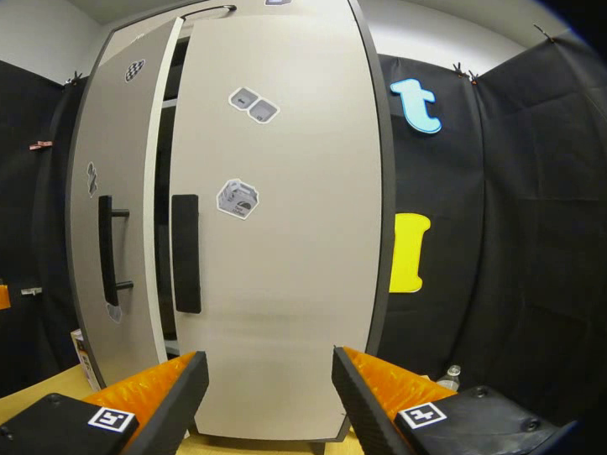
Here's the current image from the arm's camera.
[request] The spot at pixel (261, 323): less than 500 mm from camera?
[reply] yes
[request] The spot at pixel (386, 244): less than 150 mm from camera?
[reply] no
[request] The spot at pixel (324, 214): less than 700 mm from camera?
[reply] yes
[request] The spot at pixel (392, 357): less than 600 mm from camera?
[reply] no
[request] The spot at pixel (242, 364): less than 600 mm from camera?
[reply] yes
